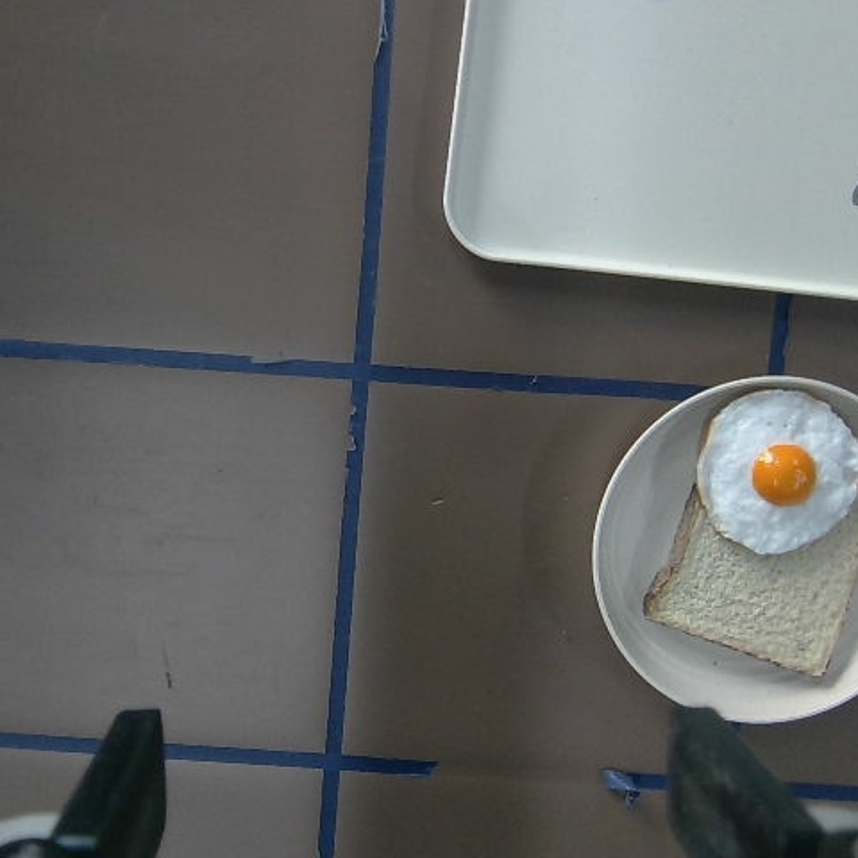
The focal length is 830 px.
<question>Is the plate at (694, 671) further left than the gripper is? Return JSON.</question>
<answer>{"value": false}</answer>
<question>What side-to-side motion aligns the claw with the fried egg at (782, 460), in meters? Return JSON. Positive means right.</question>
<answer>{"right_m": 0.225}</answer>
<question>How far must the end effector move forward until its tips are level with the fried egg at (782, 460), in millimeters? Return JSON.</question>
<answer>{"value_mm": 291}</answer>
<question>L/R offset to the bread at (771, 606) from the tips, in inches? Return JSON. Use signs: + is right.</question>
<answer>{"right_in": 9.1}</answer>
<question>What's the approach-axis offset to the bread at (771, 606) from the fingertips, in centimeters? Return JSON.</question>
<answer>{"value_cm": 30.5}</answer>
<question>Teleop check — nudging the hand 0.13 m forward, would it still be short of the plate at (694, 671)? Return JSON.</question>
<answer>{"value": true}</answer>
